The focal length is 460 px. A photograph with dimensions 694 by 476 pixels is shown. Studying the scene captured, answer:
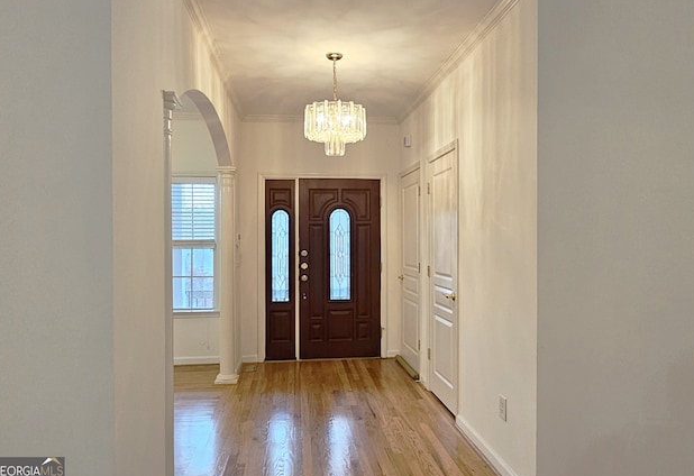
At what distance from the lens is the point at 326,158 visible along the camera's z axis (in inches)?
216

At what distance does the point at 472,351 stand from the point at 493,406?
45 centimetres

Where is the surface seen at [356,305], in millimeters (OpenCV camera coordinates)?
(118, 829, 5563)

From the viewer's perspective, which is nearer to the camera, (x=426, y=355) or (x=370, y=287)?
(x=426, y=355)

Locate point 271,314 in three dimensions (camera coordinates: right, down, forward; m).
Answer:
(-0.90, 0.92, 5.43)

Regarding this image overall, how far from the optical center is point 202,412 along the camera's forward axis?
3.82 m

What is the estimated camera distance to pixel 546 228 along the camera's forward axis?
1360 millimetres

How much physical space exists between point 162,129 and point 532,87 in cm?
186

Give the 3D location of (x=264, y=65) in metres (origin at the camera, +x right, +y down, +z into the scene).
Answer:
(-0.67, -1.41, 3.71)

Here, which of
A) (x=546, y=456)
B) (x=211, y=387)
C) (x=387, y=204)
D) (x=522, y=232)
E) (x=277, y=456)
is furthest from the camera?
(x=387, y=204)

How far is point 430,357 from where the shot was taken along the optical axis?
4.34 metres

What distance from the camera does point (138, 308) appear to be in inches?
67.0

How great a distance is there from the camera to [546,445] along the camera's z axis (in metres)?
1.33

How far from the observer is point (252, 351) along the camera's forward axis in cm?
536

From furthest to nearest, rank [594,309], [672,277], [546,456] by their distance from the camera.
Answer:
[546,456]
[594,309]
[672,277]

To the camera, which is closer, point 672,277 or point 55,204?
point 672,277

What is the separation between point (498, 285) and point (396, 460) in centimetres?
130

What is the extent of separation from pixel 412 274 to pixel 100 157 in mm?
3971

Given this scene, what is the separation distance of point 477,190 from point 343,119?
1.17 meters

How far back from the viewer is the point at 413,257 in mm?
4945

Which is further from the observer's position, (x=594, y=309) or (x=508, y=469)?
(x=508, y=469)

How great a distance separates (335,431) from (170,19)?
9.45 feet

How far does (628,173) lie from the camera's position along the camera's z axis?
0.97 meters
